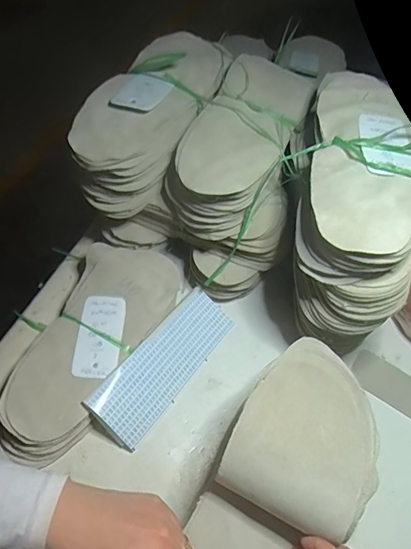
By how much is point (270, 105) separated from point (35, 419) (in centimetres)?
46.1

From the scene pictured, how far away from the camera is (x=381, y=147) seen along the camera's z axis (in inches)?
16.97

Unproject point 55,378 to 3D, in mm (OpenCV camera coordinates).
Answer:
(-167, 116, 461)

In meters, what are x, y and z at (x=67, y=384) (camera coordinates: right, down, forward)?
(-0.153, 0.123, 0.459)

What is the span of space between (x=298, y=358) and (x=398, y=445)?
0.684ft

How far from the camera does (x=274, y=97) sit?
533mm

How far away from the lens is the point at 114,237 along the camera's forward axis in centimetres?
55.0

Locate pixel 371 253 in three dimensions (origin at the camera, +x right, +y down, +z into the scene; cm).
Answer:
(14.2, -1.8, 35.3)

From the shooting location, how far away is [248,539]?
0.352 meters

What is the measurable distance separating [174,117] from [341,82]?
0.202 meters

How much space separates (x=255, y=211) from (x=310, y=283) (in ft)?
0.374

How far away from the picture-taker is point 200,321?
538mm

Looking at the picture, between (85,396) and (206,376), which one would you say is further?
(206,376)

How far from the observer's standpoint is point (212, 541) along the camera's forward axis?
34.9cm

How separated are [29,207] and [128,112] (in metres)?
1.515

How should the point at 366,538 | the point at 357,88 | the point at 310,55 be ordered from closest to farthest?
1. the point at 366,538
2. the point at 357,88
3. the point at 310,55

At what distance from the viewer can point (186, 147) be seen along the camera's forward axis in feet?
1.538

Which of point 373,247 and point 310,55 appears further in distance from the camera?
point 310,55

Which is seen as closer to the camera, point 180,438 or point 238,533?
point 238,533

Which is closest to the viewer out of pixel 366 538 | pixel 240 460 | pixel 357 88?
pixel 240 460

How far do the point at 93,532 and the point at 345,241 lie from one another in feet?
0.994

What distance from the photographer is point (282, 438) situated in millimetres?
331

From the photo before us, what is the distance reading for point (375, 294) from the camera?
38.7 centimetres
